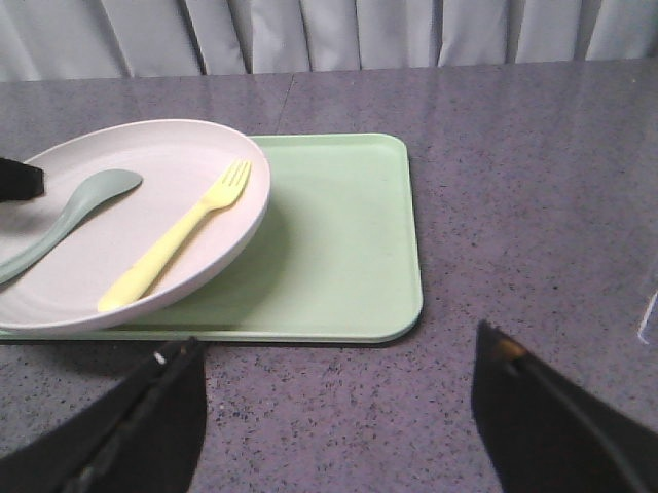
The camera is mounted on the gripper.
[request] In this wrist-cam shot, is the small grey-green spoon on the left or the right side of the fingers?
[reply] left
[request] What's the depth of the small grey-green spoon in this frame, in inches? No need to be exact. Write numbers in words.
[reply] eighteen inches
